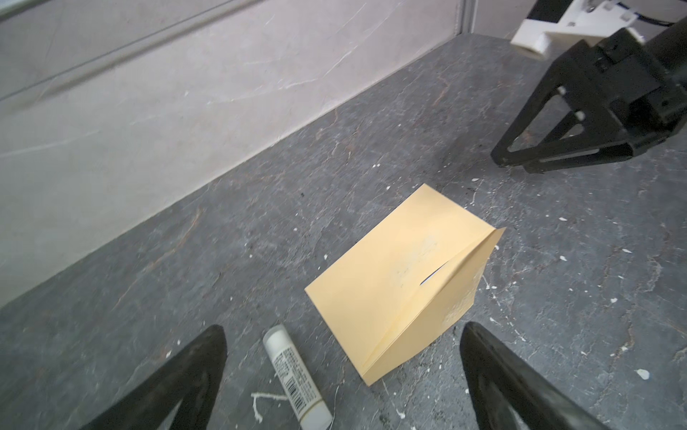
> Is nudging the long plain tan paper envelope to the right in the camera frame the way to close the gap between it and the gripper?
No.
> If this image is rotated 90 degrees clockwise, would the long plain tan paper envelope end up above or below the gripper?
Below.
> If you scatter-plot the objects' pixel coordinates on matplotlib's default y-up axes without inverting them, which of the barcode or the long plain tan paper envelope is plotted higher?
The barcode.
